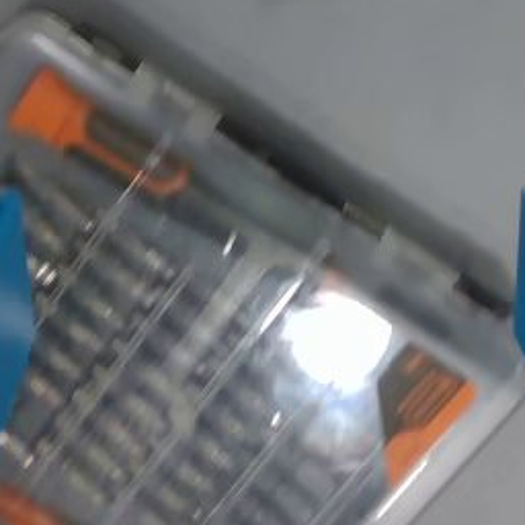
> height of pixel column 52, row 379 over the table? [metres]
roughly 0.019 metres
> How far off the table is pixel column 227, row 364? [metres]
roughly 0.019 metres
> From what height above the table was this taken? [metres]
roughly 0.318 metres
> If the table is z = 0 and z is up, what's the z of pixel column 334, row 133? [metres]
roughly 0.000 metres
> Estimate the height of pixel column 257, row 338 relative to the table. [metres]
roughly 0.019 metres
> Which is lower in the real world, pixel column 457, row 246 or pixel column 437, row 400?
pixel column 457, row 246
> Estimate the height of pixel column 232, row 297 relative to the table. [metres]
roughly 0.019 metres
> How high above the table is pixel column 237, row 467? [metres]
roughly 0.020 metres
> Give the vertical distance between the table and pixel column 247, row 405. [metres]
roughly 0.019 metres
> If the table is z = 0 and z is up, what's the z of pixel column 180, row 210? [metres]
roughly 0.018 metres
